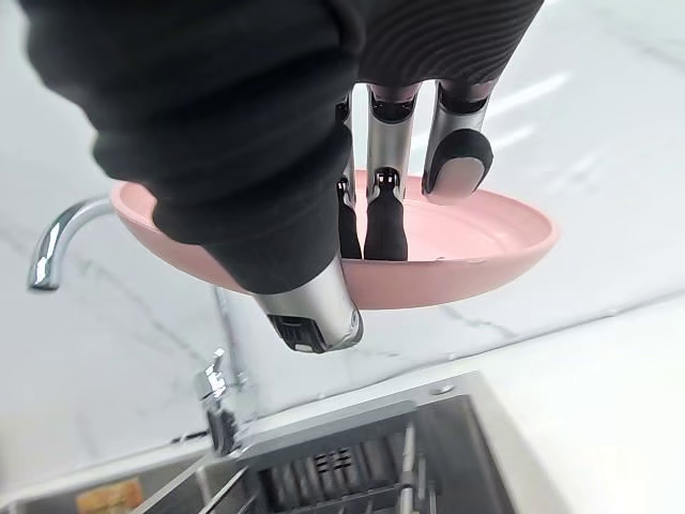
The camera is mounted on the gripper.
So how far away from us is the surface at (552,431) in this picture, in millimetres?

about 293 mm

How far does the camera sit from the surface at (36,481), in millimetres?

about 556 mm

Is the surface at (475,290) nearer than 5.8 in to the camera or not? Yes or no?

yes

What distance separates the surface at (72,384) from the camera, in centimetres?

about 54.6 cm

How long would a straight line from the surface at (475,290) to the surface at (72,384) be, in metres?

about 0.686 m

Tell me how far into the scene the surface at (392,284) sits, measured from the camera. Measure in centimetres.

about 9.9 cm

